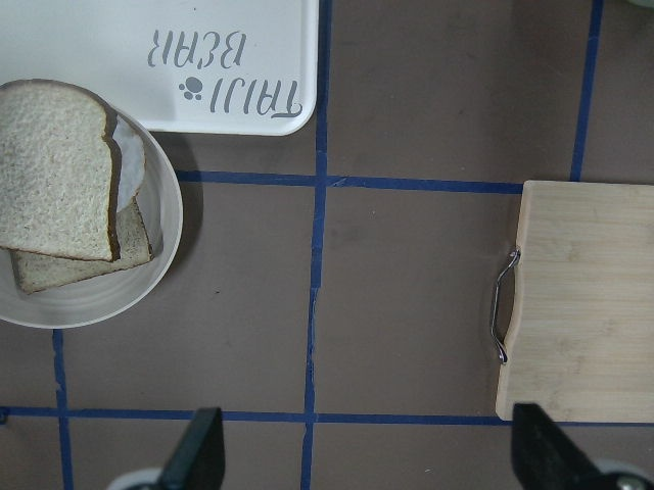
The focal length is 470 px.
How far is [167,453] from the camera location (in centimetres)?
48.3

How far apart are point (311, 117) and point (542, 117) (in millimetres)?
211

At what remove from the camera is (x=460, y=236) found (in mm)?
451

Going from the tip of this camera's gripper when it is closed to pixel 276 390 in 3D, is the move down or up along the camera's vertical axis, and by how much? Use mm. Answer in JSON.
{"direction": "down", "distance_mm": 89}

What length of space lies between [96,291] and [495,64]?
0.41 meters

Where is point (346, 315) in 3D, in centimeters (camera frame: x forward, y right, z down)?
(46.2, 1.4, 7.3)

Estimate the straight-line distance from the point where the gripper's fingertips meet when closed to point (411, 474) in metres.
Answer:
0.39

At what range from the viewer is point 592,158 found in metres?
0.44

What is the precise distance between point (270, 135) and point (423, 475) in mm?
382

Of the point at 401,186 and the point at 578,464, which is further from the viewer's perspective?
the point at 401,186

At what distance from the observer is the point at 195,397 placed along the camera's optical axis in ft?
1.55

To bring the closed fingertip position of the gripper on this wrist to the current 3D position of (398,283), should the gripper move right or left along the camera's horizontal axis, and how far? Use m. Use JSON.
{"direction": "right", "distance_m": 0.052}

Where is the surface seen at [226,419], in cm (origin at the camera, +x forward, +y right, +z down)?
(47.9, -10.8, 18.0)

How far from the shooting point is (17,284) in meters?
0.43

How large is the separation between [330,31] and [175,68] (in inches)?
5.47

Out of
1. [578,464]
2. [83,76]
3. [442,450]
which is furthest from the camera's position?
[442,450]

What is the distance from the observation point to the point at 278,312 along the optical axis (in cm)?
45.9

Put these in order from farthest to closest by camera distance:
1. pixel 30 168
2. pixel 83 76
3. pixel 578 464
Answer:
pixel 83 76
pixel 30 168
pixel 578 464

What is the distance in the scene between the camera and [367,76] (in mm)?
419

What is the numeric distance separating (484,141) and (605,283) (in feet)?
0.58

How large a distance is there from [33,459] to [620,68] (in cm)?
68.6

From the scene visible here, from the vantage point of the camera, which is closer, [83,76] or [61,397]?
[83,76]

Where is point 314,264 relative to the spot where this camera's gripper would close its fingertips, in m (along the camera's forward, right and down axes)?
(0.291, -0.029, -0.038)

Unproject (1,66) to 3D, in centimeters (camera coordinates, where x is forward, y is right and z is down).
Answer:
(40.3, -28.5, -15.1)

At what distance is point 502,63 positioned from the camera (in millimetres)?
422

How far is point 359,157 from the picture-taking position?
433mm
